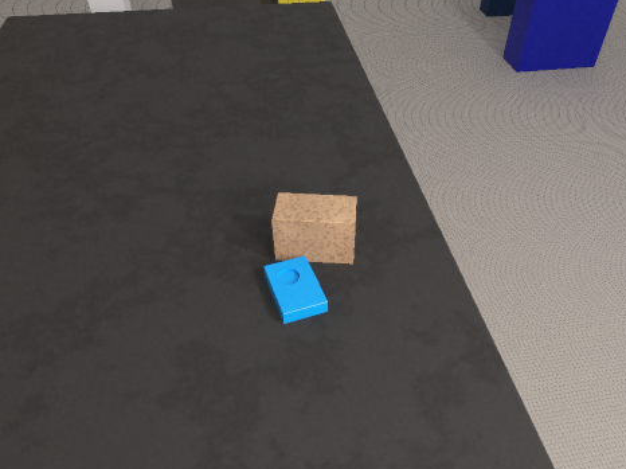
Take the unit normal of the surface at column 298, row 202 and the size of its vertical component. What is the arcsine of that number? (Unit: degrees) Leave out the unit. 90
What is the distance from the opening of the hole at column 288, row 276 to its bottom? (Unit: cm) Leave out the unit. 0.4
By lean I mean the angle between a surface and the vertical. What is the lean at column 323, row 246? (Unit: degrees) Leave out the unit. 0
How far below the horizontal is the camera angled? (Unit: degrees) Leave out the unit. 41
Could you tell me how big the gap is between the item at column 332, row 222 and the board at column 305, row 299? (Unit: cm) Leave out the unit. 0.4
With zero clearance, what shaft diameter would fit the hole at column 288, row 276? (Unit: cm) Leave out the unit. 2.1
